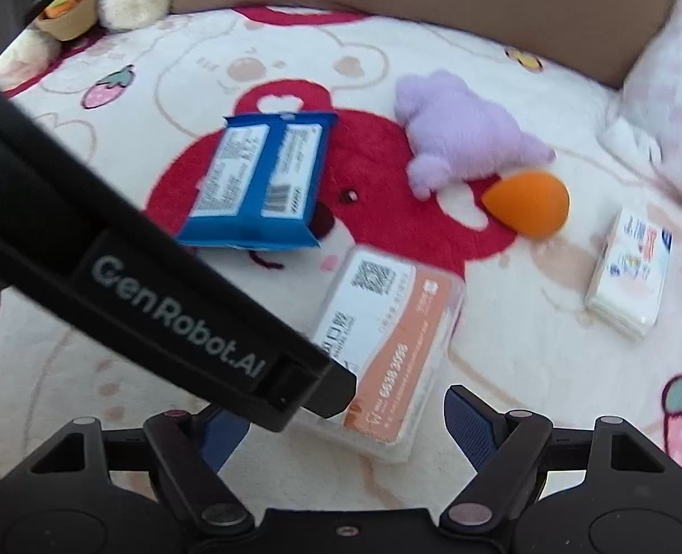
| the spot at pixel (x=613, y=399) observed depth | 17.5 centimetres |
| the spot at pixel (x=655, y=465) camera range | 6.0 centimetres |
| relative depth the spot at pixel (x=123, y=166) wrt the spot at pixel (x=332, y=351) | 11.9 centimetres |
